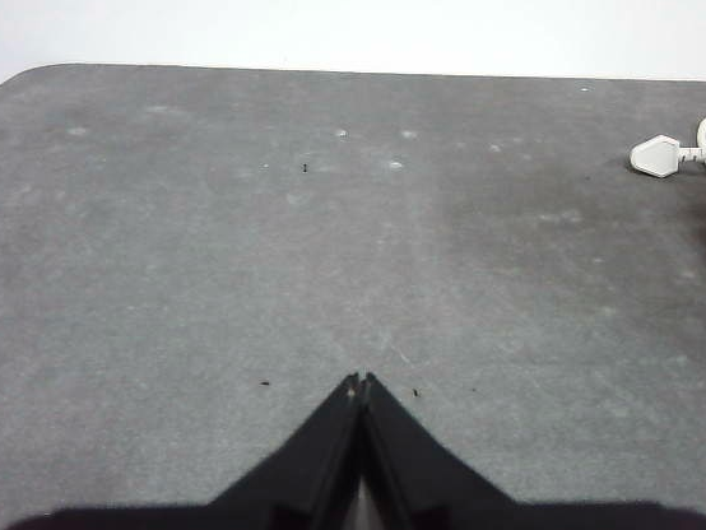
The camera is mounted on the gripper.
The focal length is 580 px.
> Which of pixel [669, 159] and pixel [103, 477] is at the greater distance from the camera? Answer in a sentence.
Checking pixel [669, 159] against pixel [103, 477], the farther from the camera turns out to be pixel [669, 159].
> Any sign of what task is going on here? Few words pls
Nothing clear, gripper is empty
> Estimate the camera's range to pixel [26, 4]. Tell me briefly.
Looking through the camera, pixel [26, 4] is about 64.7 cm away.
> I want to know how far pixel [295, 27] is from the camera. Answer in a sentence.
Relative to the camera, pixel [295, 27] sits at a depth of 66.5 cm.
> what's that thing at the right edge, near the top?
It's a white plastic piece with a faceted end and a narrow ribbed neck, partly cut off by the frame.
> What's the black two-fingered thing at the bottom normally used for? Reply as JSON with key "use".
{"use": "gripping and picking up objects"}
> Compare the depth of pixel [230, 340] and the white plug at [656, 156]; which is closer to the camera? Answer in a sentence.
Between pixel [230, 340] and the white plug at [656, 156], the one more in the foreground is pixel [230, 340].
